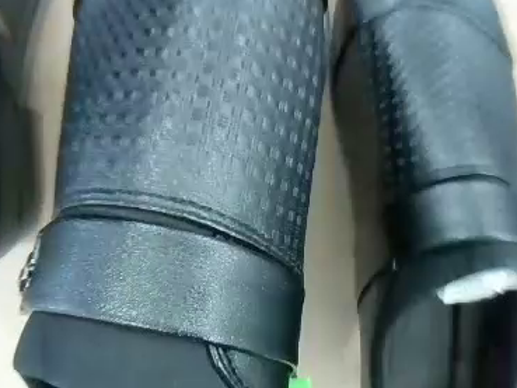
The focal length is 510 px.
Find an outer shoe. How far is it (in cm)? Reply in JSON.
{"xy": [166, 289], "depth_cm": 9.7}
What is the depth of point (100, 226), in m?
0.10
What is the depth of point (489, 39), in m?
0.19
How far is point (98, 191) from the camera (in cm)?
10.2
